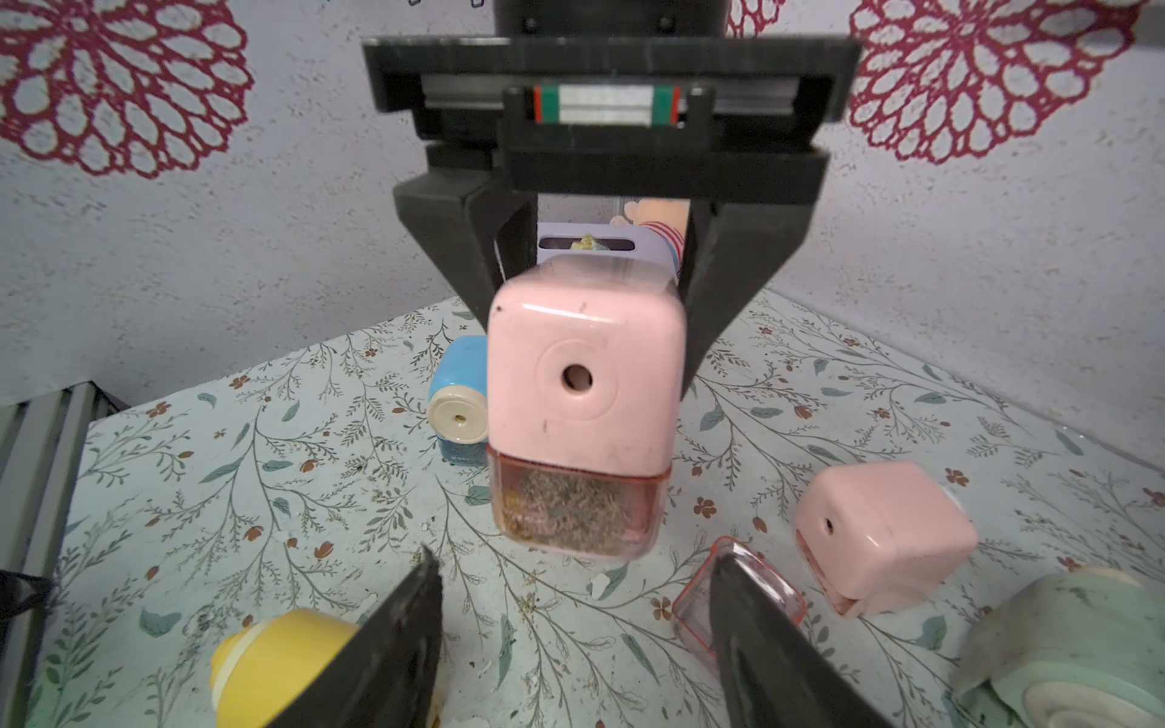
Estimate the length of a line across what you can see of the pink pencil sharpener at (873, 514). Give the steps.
Physical span ≈ 8.5 cm
Opposite edges: (846, 466), (922, 600)
Span in the image = √((922 − 846)² + (600 − 466)²) = 154 px
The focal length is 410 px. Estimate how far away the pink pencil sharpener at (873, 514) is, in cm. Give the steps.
Depth = focal length × physical span ÷ span in the image = 410 × 8.5 ÷ 154 = 22.6 cm
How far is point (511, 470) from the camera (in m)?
0.117
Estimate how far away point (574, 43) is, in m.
0.079
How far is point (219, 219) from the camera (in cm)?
41.7
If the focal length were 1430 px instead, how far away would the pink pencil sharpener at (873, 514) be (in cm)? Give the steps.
Depth = focal length × physical span ÷ span in the image = 1430 × 8.5 ÷ 154 = 78.9 cm
